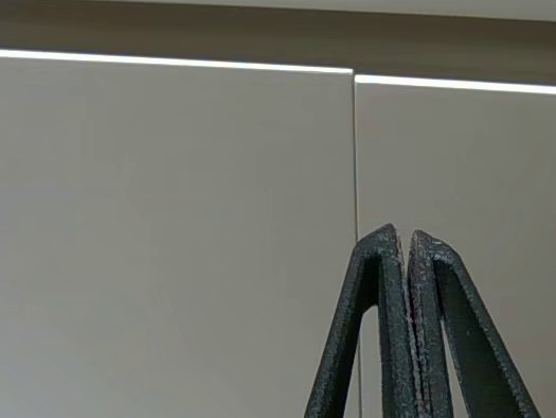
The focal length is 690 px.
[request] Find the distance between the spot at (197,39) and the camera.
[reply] 288 millimetres
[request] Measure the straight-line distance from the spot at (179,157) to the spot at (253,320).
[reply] 112 millimetres
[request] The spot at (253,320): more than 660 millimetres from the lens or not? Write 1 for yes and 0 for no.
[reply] 0
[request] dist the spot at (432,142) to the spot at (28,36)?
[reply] 173 millimetres
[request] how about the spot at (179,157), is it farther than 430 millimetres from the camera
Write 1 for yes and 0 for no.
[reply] 0
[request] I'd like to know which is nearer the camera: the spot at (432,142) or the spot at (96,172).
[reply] the spot at (432,142)
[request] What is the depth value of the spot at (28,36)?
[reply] 303 millimetres
